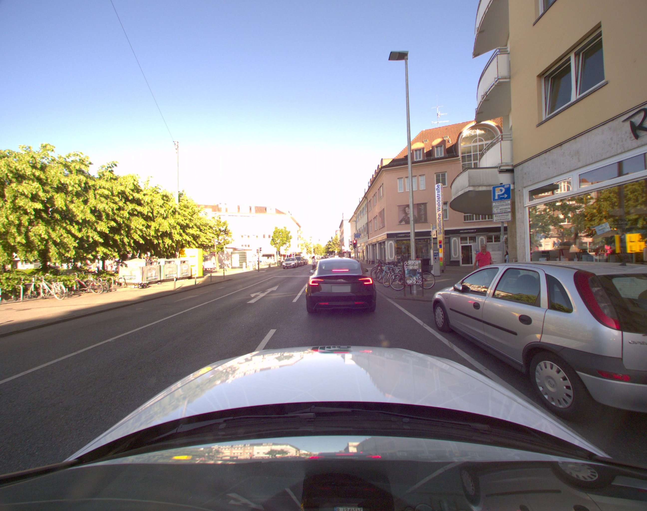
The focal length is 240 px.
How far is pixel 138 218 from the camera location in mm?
14852

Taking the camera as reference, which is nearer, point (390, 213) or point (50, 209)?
point (50, 209)

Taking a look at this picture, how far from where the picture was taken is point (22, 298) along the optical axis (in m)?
9.97

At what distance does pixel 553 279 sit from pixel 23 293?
17.0m

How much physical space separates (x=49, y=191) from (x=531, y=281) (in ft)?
55.2

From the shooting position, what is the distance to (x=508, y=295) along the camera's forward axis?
310cm

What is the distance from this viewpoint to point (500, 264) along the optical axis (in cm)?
333

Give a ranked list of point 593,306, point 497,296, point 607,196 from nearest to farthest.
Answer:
point 593,306
point 497,296
point 607,196

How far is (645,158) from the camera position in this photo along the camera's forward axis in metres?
5.05

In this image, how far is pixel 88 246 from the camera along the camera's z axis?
1268 centimetres

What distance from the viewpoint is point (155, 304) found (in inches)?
365

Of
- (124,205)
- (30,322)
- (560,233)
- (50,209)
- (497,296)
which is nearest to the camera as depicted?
(497,296)

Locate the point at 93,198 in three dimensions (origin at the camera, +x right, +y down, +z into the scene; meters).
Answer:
(-11.88, -2.78, 12.25)

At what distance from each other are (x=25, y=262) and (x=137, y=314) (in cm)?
855

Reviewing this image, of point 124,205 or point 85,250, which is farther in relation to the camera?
point 124,205

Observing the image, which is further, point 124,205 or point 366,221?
point 366,221

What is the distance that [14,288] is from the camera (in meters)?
9.61

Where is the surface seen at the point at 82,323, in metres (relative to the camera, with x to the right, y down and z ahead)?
(-6.61, 1.85, 6.53)

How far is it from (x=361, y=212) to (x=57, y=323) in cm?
4307

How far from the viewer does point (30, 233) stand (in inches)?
395

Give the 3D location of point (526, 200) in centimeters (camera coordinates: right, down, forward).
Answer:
(668, -177, 817)

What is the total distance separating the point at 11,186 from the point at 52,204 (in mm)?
1228

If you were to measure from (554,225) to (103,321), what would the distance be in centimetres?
1422
